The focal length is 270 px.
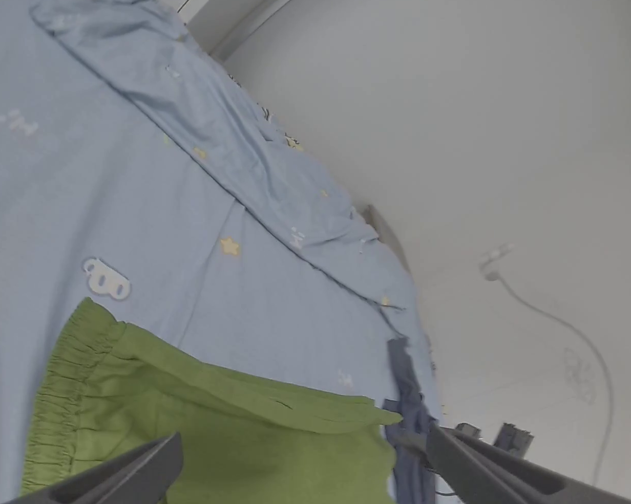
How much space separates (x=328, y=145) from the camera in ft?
4.846

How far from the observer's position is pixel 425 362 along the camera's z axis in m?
0.946

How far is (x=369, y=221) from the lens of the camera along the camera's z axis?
152.9cm

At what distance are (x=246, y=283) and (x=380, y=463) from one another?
1.243 feet

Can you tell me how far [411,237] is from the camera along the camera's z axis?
1.797m

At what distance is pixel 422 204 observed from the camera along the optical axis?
169.7 centimetres

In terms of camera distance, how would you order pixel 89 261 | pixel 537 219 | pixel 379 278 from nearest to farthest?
pixel 89 261, pixel 379 278, pixel 537 219

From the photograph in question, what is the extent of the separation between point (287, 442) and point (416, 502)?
1.374 feet

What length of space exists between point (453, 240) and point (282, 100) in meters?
1.221

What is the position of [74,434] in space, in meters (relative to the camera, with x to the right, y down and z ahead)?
(-0.153, 0.106, 0.101)

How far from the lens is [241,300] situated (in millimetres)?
345

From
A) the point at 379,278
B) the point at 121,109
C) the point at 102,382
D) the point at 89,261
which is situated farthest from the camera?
the point at 379,278

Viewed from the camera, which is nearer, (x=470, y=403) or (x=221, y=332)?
(x=221, y=332)

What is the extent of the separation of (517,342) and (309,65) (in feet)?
5.121

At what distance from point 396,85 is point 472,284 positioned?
1.072 meters

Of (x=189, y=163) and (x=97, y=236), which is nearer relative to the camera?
(x=97, y=236)

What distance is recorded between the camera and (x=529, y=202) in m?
1.305

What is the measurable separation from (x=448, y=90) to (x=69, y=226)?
1637 mm

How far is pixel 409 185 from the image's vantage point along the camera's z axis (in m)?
1.617

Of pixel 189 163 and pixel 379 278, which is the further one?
pixel 379 278

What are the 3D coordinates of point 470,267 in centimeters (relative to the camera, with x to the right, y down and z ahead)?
(80.9, 5.5, 127.6)

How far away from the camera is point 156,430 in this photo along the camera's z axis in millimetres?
157

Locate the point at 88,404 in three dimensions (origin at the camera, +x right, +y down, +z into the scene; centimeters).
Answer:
(-15.2, 9.4, 12.0)
